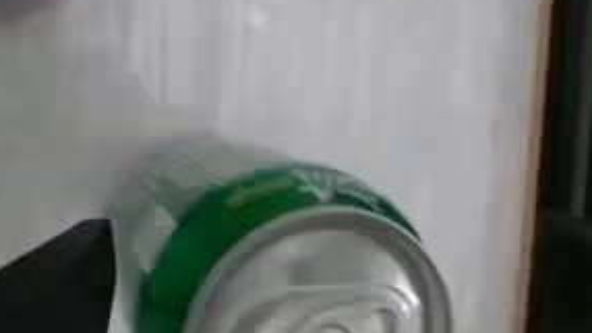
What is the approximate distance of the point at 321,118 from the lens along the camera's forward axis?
262 mm

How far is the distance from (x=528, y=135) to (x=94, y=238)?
239 mm

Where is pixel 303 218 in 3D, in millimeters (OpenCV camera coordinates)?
(1, 9, 124)

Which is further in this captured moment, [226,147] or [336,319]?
[226,147]

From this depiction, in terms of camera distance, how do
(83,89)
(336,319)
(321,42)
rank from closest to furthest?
(336,319) → (83,89) → (321,42)

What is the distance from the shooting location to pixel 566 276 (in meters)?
0.100

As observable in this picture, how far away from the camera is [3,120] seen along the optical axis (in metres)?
0.221

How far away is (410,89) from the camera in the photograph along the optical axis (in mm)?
274

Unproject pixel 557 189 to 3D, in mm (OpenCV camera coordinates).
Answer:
(110, 9, 292)

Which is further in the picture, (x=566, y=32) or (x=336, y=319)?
(x=566, y=32)

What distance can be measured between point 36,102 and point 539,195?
8.25 inches

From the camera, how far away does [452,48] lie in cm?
27.9

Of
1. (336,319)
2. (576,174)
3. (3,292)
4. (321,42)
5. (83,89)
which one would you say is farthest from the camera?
(576,174)

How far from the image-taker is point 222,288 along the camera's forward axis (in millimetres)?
120

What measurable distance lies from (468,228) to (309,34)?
0.349ft

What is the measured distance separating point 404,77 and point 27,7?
0.474ft

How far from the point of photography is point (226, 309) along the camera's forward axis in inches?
4.78

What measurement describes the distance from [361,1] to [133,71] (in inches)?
3.64

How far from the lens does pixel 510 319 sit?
300mm

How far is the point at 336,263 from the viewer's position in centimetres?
13.0

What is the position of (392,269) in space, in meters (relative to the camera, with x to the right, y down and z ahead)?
(0.019, 0.021, 0.139)

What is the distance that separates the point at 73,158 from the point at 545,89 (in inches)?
7.77

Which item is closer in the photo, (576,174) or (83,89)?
(83,89)
